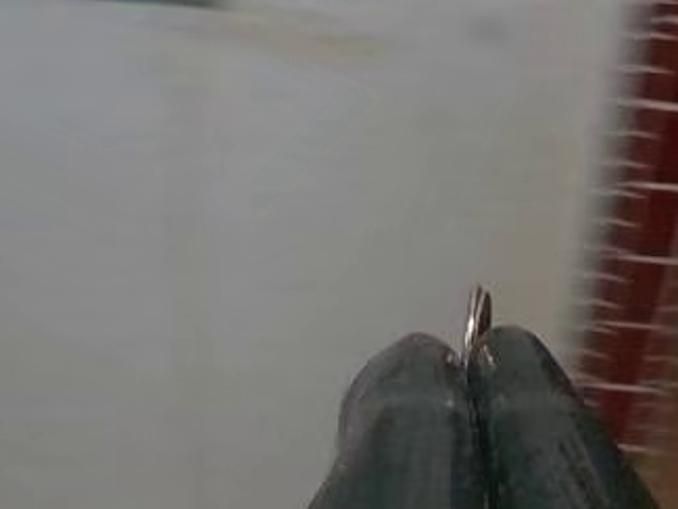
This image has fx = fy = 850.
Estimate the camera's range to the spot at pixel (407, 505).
Approximately 63 mm.
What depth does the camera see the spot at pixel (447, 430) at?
I'd estimate 72 mm.
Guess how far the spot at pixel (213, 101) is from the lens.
I'd estimate 663 mm.
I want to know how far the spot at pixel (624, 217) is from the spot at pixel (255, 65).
roughly 300 mm
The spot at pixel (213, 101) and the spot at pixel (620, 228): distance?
I get 325 mm.
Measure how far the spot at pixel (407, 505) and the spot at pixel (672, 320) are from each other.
Approximately 647 mm.
